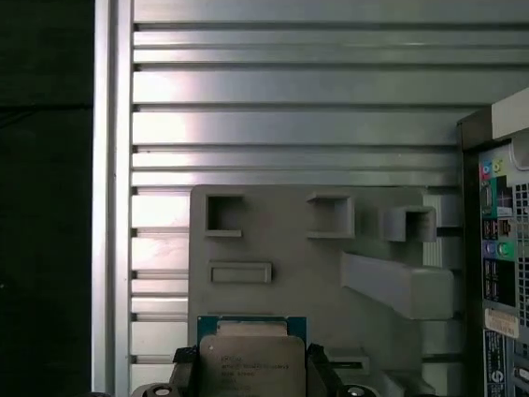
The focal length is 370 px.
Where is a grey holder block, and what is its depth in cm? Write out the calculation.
Pixel: (420, 292)
Edges: (394, 309), (401, 263)
Size in the image = sqrt((401 - 394)**2 + (309 - 263)**2) = 47 px
Actual size ~ 2.8 cm
Distance = focal length * actual size / size in the image = 370 * 2.8 / 47 = 22.0 cm
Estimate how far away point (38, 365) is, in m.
1.179
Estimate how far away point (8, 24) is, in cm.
123.1
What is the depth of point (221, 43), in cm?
35.8
